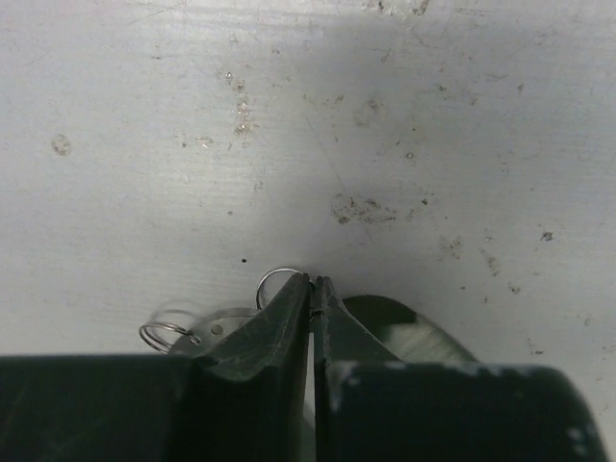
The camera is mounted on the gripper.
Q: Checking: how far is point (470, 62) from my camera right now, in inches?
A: 4.8 in.
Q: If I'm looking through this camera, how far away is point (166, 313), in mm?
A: 162 mm.
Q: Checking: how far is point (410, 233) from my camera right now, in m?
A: 0.143 m.
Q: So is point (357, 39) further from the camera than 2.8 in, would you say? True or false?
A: True.
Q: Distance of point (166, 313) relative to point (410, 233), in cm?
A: 9.6 cm.
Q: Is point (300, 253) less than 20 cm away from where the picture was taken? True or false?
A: True.
